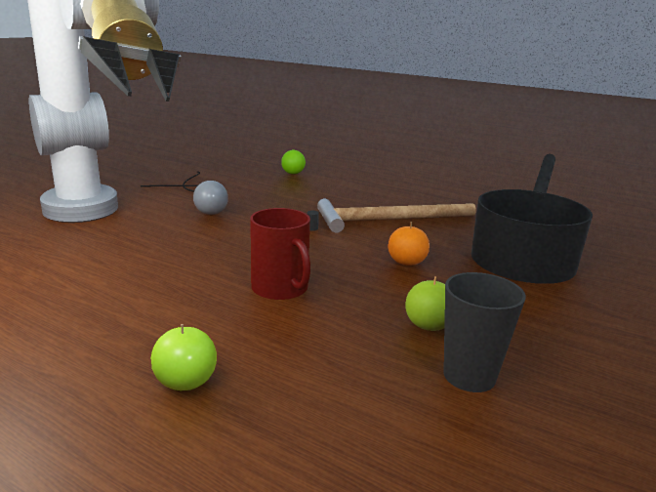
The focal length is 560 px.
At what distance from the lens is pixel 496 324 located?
0.556 m

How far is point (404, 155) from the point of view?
5.043ft

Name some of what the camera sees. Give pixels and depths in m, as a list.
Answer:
- cup (478, 328): 0.561 m
- hammer (389, 213): 1.057 m
- ball (210, 197): 1.014 m

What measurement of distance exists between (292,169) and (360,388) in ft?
2.566

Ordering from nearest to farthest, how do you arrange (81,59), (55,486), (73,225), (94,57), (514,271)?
(55,486), (94,57), (514,271), (81,59), (73,225)

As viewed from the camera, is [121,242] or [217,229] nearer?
[121,242]

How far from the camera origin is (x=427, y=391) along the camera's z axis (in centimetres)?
59.8

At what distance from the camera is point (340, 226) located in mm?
997

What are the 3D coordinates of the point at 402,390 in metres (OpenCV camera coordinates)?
(0.080, 0.155, 0.597)

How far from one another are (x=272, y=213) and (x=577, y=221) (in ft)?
1.624

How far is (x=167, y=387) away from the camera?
22.22 inches

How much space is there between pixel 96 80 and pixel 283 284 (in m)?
2.295

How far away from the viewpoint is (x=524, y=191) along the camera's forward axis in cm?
96.2

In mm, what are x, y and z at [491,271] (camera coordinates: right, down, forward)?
(255, 40, 877)

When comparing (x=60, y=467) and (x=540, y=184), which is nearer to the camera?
(x=60, y=467)

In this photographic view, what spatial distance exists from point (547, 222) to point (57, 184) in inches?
34.02

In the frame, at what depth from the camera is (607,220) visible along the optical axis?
1125 millimetres

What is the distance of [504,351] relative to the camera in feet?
1.918
